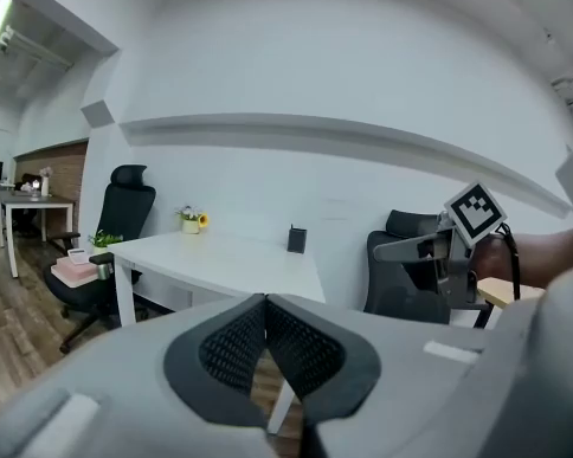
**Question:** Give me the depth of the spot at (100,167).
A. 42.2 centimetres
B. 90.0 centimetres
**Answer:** B

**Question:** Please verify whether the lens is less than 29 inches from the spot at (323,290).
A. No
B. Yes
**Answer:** A

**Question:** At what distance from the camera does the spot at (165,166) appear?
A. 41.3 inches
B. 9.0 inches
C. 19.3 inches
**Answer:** A

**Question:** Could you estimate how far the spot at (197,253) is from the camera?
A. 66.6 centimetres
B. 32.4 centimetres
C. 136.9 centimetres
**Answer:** A

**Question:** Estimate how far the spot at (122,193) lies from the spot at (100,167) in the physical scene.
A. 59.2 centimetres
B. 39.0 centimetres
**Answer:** B

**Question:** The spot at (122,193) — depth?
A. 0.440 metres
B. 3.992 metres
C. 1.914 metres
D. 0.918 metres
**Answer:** D

